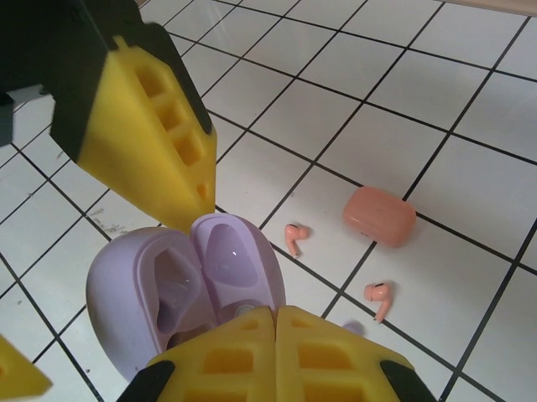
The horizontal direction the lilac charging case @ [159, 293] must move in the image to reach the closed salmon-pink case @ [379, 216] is right.
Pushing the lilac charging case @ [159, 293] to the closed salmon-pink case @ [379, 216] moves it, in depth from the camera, farther
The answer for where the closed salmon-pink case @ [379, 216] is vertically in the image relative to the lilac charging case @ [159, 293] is up.
